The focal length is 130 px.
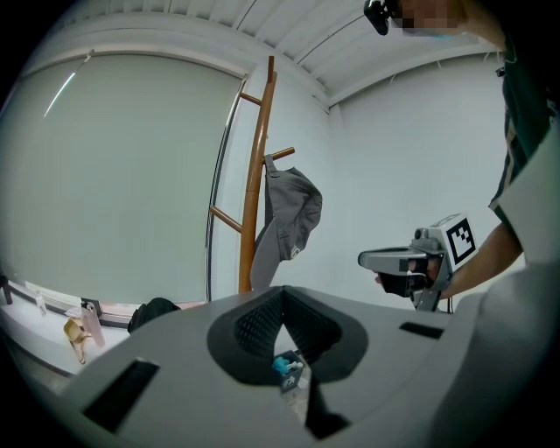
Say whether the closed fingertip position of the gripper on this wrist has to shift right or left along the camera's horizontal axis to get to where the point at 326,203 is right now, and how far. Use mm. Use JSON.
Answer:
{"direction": "right", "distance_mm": 367}

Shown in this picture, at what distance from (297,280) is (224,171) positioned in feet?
2.742

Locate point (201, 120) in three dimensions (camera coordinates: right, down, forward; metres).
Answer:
(-0.507, -0.667, 0.639)

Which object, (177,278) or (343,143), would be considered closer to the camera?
(177,278)

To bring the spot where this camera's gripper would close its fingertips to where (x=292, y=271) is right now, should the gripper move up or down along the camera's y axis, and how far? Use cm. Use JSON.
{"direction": "down", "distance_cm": 26.9}

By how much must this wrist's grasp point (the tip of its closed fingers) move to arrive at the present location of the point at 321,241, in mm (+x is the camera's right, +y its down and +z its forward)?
(309, 78, 894)

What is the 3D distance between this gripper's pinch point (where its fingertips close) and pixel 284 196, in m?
0.153

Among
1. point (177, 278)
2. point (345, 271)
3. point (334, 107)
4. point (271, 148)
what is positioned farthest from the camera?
point (334, 107)

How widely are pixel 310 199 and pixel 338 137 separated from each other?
4.073 ft

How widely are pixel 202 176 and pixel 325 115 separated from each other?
52.65 inches

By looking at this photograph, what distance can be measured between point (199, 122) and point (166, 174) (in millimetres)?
399

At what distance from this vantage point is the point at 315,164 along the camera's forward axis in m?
0.987

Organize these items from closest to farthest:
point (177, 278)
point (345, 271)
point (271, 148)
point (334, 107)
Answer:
point (177, 278) < point (271, 148) < point (345, 271) < point (334, 107)

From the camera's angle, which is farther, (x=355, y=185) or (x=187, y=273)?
(x=355, y=185)

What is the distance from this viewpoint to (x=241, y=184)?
0.677m

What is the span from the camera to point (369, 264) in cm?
18.1

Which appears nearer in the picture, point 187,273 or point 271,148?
point 187,273

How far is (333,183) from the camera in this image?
3.610 ft

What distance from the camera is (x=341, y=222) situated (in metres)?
1.017

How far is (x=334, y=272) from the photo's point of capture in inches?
41.70

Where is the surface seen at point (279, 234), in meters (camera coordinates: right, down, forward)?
(-0.002, 0.017, 0.212)

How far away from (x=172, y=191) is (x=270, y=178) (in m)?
0.680

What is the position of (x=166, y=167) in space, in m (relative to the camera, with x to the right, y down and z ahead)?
(-0.634, -0.316, 0.564)

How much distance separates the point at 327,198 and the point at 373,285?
0.764 meters

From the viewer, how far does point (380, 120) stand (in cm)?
81.2

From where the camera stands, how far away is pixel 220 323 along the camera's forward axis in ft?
0.173

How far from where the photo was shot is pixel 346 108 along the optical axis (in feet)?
3.366
